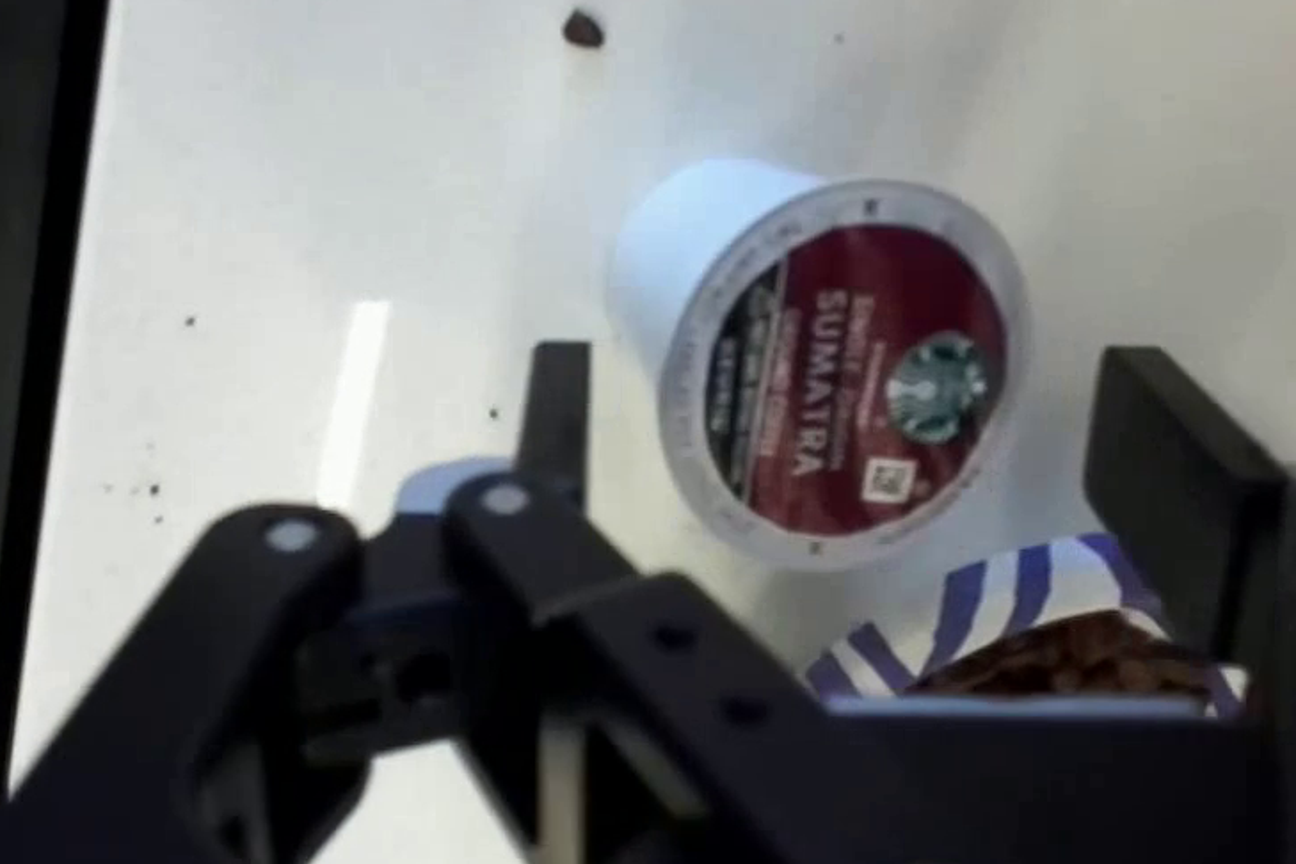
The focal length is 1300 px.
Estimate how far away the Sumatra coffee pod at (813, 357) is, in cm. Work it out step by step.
Actual span ≈ 4.9 cm
Endpoints: (784, 566), (839, 183)
Span in the image = sqrt((839 - 784)^2 + (566 - 183)^2) = 387 px
Depth = focal length * actual span / span in the image = 1300 * 4.9 / 387 = 16.5 cm
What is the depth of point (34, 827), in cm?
8.2
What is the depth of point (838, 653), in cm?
18.5
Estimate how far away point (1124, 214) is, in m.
0.216
